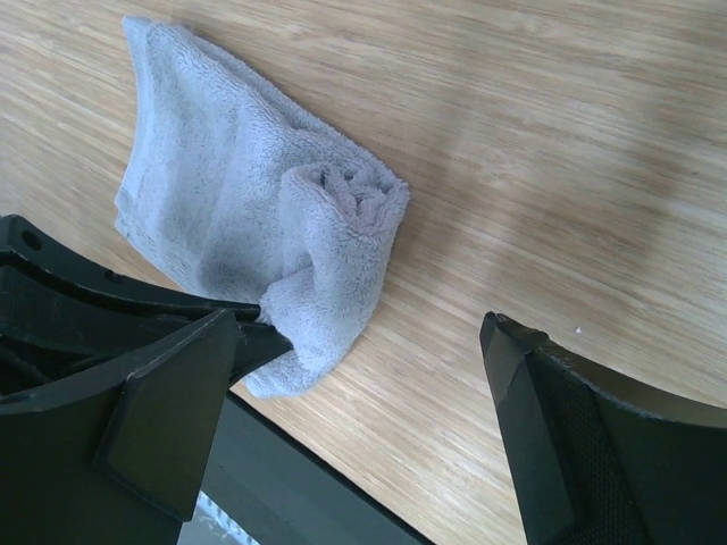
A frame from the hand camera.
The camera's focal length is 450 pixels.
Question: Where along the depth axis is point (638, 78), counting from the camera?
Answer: 5.3 inches

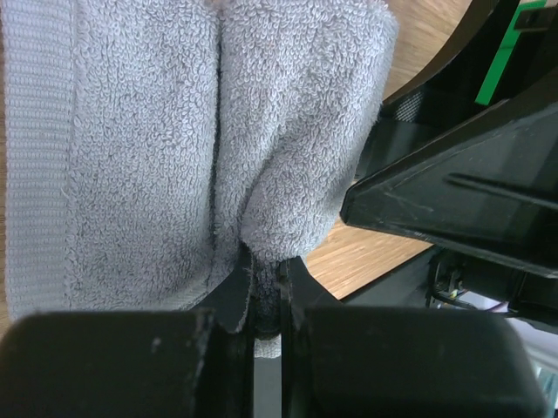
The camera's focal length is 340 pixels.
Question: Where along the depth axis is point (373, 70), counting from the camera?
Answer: 4.5 inches

